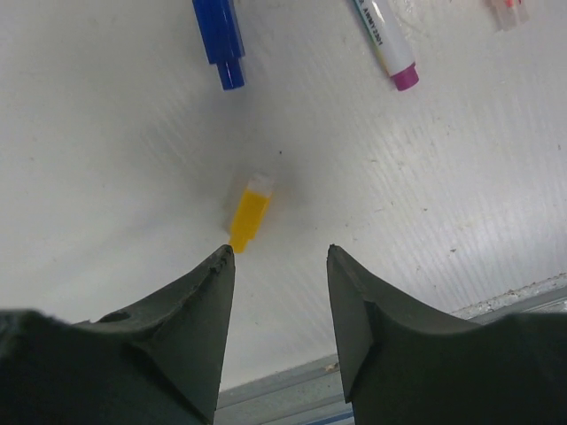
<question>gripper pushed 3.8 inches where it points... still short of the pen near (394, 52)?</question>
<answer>no</answer>
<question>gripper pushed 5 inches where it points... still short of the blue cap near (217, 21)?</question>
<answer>no</answer>
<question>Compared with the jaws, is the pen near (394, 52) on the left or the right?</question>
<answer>right</answer>
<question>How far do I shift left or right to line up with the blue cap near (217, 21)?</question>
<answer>left by 2.3 centimeters</answer>
